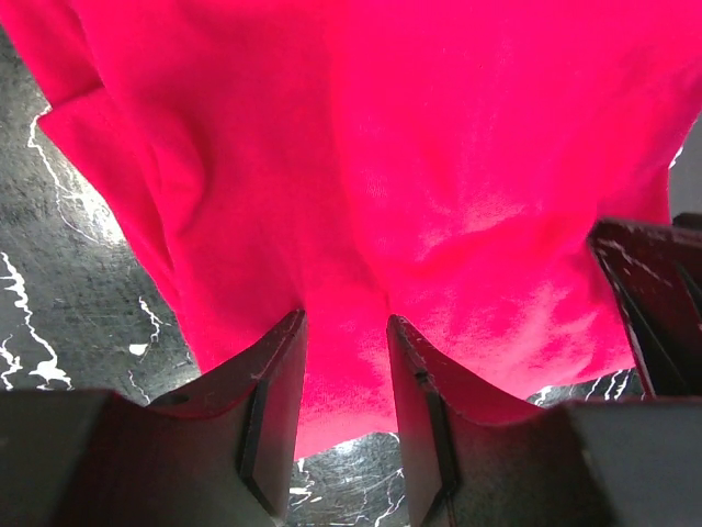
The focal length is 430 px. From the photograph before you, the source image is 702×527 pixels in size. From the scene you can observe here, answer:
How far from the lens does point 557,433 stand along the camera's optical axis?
0.04 metres

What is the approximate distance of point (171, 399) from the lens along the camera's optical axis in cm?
7.3

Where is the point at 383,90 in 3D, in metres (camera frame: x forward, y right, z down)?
(0.119, 0.009, -0.049)

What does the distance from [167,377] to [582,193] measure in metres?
0.18

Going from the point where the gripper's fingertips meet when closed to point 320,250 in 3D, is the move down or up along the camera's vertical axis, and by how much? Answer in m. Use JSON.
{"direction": "up", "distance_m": 0.025}

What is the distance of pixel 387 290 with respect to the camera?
0.15m

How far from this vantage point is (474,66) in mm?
122

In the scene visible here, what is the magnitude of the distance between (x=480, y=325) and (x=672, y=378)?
0.205 feet

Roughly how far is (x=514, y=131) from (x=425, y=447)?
10.7 centimetres

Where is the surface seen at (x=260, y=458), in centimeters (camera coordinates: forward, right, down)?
(8.0, -1.7, 3.6)

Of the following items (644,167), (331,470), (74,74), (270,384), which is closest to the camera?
(270,384)

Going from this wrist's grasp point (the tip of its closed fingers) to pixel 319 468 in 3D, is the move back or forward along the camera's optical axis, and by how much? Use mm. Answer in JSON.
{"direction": "forward", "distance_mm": 79}

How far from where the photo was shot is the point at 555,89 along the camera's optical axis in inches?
5.40

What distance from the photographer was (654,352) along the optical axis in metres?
0.14

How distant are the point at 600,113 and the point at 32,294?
203mm

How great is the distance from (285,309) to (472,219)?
71 millimetres

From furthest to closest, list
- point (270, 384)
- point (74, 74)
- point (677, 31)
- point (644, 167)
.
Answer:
1. point (644, 167)
2. point (677, 31)
3. point (74, 74)
4. point (270, 384)

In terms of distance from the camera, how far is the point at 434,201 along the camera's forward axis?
0.14 m

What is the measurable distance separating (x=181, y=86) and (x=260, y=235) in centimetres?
4.6

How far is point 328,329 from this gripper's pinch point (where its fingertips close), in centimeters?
0.7

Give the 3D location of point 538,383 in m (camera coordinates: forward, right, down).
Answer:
(0.185, 0.081, 0.051)

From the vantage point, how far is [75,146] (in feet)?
0.38

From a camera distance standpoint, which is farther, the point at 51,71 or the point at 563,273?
the point at 563,273

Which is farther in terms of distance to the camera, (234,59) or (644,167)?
(644,167)

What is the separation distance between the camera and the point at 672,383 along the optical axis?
0.14 m

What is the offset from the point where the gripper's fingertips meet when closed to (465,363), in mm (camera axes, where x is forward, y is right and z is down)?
(18, 46, 18)
